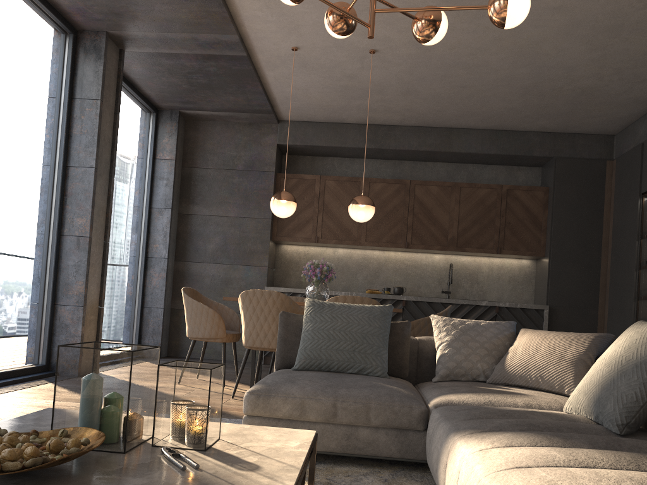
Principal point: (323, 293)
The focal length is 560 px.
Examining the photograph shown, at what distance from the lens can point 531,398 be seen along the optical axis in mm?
2591

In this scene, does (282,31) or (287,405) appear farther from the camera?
(282,31)

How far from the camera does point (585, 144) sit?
6.72m

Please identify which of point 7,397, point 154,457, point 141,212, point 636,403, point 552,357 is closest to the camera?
point 154,457

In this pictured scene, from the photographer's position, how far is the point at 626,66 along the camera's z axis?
16.2 feet

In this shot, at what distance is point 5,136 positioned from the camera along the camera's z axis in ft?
13.4

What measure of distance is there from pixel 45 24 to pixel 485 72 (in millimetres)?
3840

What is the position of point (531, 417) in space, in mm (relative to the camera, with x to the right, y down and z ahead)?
(762, 456, 2048)

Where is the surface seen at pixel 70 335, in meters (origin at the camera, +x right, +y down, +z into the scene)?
(-2.17, 0.35, 4.78)

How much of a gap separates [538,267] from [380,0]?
5.11m

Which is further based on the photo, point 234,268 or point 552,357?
point 234,268

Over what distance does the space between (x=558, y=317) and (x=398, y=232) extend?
7.11 feet

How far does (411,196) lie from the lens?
6.98m

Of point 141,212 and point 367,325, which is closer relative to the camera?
point 367,325

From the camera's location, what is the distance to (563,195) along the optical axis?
6.69m

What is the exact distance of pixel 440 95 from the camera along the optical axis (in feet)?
19.2

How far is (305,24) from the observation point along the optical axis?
181 inches

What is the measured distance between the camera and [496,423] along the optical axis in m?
1.90

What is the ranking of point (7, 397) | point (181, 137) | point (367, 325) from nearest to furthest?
point (367, 325) → point (7, 397) → point (181, 137)

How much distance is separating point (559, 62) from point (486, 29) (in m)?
0.92

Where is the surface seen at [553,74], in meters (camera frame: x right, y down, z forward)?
(2.15, -2.04, 5.21)

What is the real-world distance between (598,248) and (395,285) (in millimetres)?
2460

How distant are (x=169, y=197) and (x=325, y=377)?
4655 mm
